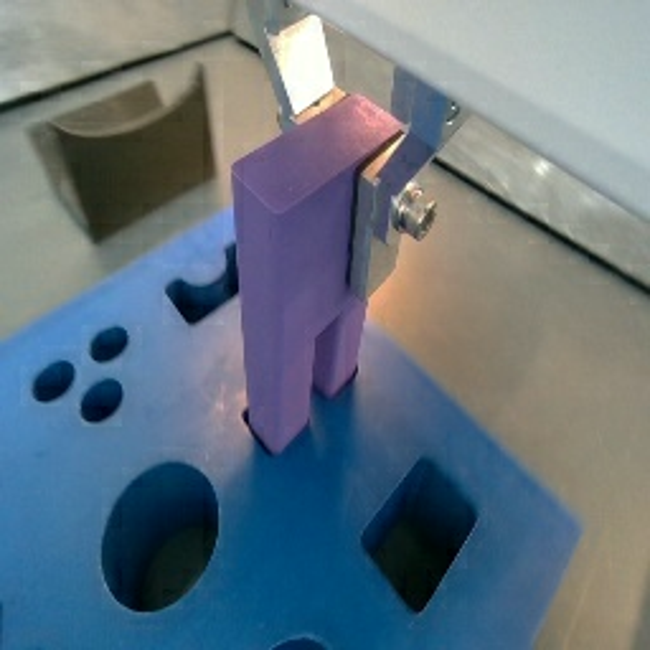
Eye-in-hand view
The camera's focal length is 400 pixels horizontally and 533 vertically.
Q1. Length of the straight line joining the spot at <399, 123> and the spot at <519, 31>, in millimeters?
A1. 68 mm

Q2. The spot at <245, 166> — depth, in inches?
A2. 4.5 in

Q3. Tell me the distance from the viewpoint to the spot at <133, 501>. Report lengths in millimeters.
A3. 164 mm

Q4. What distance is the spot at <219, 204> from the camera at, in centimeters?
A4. 35.2 cm

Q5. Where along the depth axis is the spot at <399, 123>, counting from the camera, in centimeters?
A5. 12.7 cm

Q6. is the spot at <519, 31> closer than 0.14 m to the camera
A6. yes

